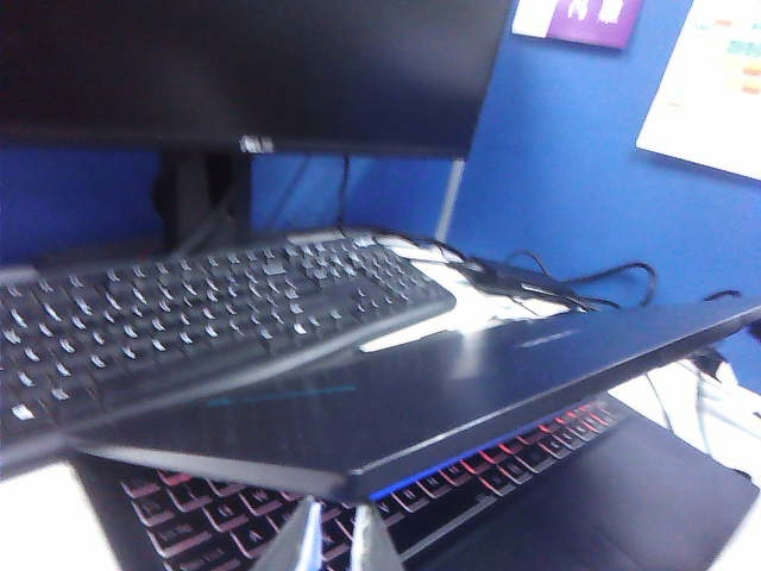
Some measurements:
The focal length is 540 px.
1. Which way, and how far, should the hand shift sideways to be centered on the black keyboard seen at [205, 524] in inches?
3.1 inches left
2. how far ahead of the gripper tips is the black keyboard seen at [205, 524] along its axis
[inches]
Roughly 4.0 inches
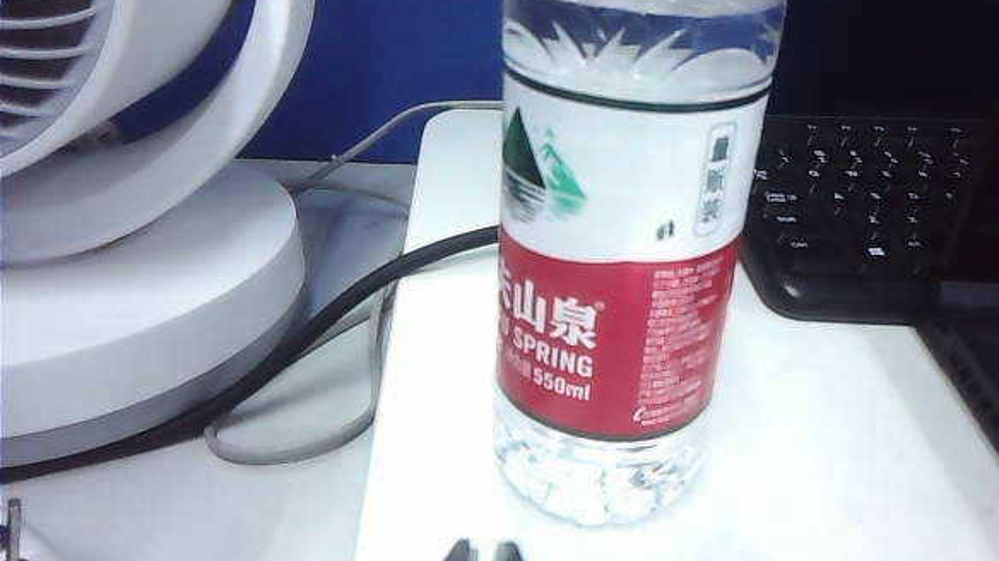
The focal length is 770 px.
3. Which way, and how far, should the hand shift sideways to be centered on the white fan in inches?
6.4 inches left
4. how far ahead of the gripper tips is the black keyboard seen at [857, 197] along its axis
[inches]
Roughly 10.6 inches
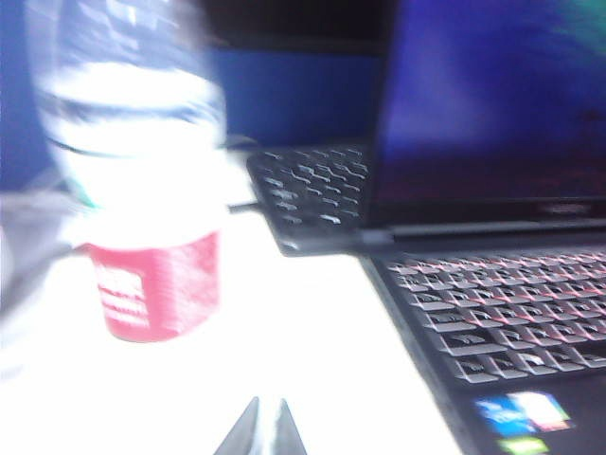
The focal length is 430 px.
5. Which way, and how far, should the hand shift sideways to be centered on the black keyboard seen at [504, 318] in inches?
5.1 inches right
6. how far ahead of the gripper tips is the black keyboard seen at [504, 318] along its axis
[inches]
Roughly 5.8 inches
